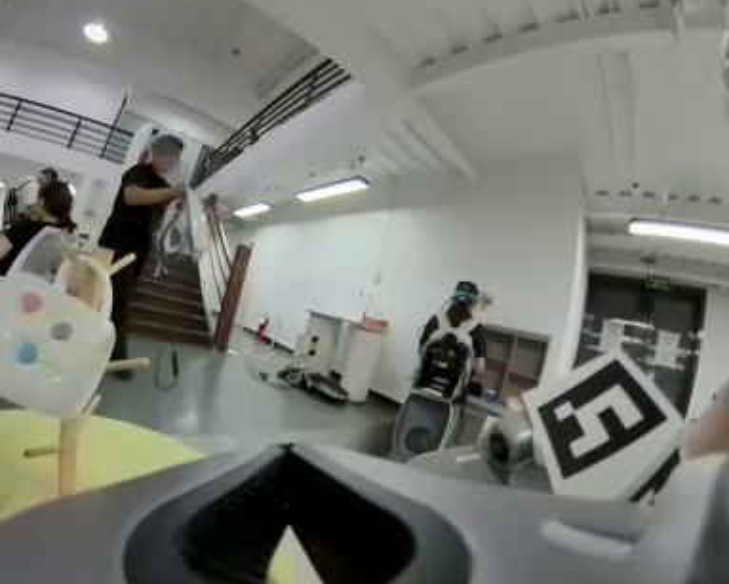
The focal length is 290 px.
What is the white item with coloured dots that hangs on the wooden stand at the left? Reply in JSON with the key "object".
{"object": "bag"}

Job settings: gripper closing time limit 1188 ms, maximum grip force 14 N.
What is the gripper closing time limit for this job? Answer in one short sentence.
The gripper closing time limit is 1188 ms.

How far does the point at column 404, row 139 lie from the point of view of this shot (m)? Just the number.
2.67

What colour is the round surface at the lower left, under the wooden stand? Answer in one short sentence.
The round surface is yellow.

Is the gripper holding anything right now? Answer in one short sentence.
No object can be seen held in the gripper.

